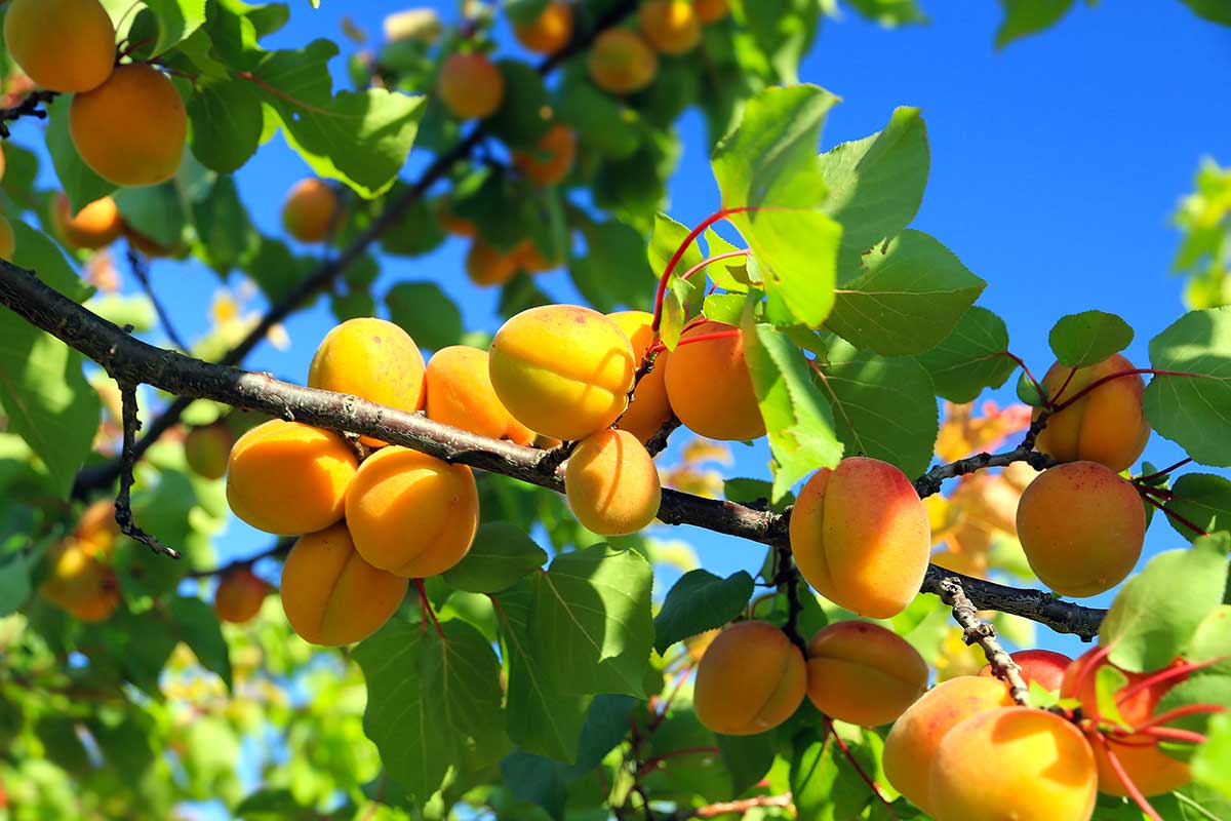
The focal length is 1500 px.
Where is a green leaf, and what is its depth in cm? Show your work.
Position in the image: (430, 701)
Endpoints: (425, 802), (427, 629)
Span in pixels = sqrt((427 - 425)**2 + (802 - 629)**2) = 173 px
Actual span ~ 6.2 cm
Distance = focal length * actual span / span in pixels = 1500 * 6.2 / 173 = 53.8 cm
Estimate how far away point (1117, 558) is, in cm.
48.1
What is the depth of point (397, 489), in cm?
45.7
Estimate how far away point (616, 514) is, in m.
0.439
